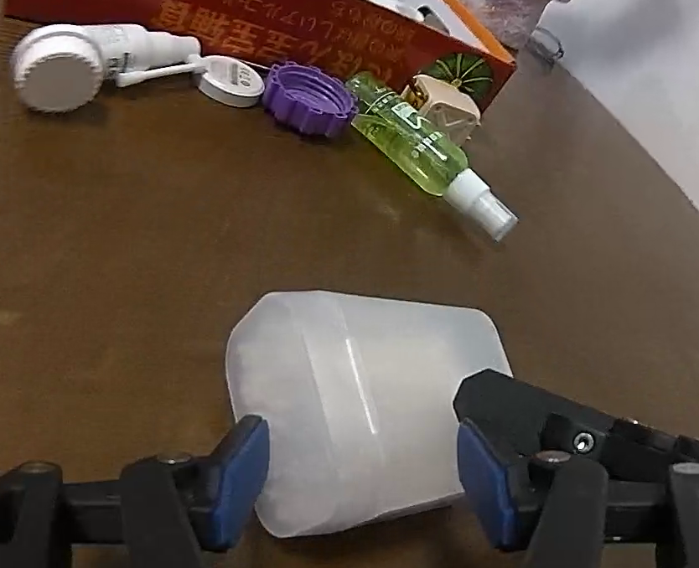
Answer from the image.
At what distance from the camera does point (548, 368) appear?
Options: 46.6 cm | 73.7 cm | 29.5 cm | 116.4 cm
29.5 cm
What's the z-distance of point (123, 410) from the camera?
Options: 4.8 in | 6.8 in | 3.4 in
6.8 in
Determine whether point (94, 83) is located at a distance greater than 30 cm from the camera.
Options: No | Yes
No
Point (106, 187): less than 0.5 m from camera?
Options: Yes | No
Yes
